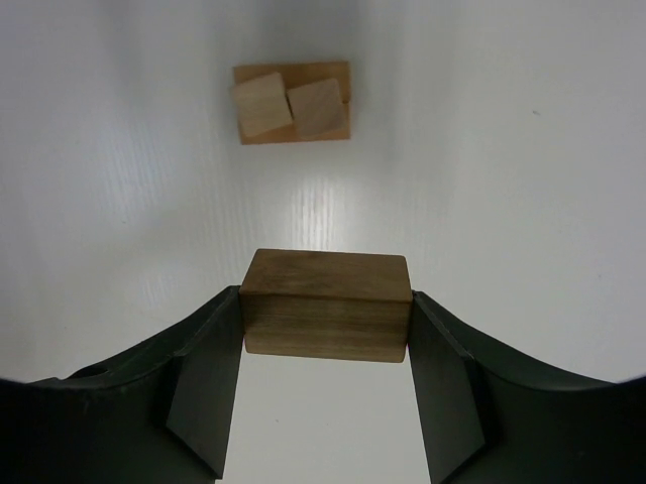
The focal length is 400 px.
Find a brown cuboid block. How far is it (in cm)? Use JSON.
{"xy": [325, 303], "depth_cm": 13.5}
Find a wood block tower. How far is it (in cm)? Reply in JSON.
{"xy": [293, 103], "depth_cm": 23.5}
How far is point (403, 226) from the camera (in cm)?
30.8
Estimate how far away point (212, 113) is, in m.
0.270
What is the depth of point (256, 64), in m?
0.260
